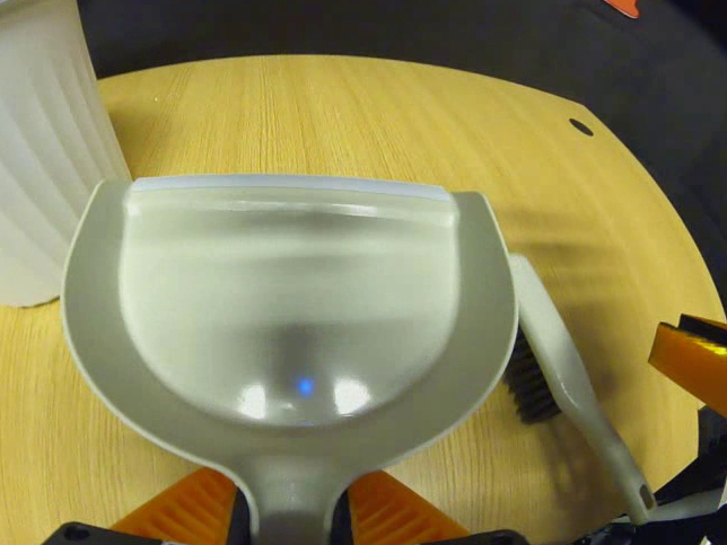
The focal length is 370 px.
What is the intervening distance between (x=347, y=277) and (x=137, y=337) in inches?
3.79

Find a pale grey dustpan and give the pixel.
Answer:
[287,302]

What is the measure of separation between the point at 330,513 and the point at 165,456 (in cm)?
10.4

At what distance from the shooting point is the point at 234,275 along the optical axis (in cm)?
14.8

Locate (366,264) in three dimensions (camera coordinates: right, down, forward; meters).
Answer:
(0.001, -0.004, 0.163)

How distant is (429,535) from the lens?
71 mm

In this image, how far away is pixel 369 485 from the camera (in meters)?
0.098

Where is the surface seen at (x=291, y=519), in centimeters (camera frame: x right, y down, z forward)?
(-1.7, 8.1, 8.0)

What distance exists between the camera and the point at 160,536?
0.057 m

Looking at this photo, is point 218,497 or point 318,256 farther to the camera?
point 318,256

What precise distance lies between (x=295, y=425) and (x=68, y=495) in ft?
0.469

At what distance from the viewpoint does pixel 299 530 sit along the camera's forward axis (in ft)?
0.256

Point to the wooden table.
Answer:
(332,111)

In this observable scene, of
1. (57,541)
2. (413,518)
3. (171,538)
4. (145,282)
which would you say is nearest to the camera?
(57,541)

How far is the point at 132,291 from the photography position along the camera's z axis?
133 mm

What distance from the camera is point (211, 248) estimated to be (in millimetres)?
148

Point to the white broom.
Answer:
(569, 381)

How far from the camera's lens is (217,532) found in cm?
6.5

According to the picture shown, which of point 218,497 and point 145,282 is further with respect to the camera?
point 145,282

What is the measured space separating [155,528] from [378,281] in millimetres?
138
